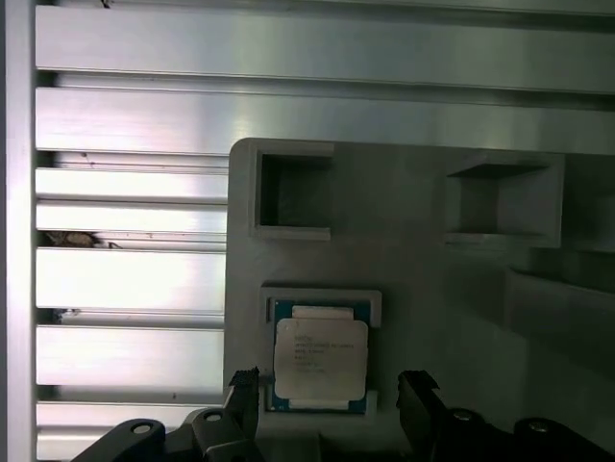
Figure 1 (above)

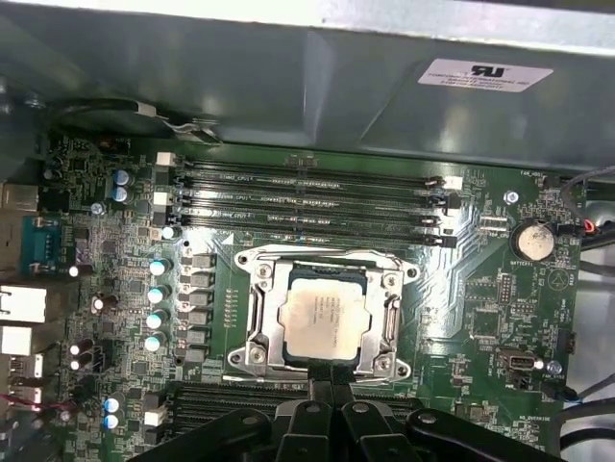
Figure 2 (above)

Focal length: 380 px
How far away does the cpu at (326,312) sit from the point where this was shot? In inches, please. Roughly 8.1 inches.
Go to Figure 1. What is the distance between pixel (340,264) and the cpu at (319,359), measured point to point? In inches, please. Roughly 1.8 inches.
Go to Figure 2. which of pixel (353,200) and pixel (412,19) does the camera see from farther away Pixel (353,200).
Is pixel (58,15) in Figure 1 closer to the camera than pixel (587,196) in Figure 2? Yes.
